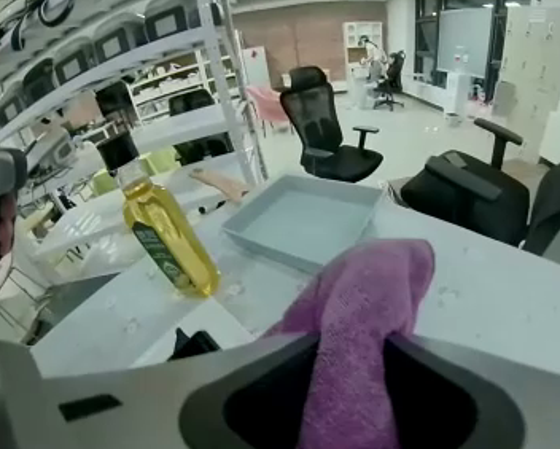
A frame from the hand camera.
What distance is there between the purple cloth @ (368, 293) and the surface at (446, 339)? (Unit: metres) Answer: roughly 0.159 m
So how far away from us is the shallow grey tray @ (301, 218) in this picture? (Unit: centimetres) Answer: roughly 37.7 cm
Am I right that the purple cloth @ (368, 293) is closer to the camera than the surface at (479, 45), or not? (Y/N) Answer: Y
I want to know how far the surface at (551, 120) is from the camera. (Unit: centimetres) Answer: roughly 121.4 cm
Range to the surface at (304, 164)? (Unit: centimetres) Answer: roughly 185.8 cm
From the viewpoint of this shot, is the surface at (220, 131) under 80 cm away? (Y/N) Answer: N
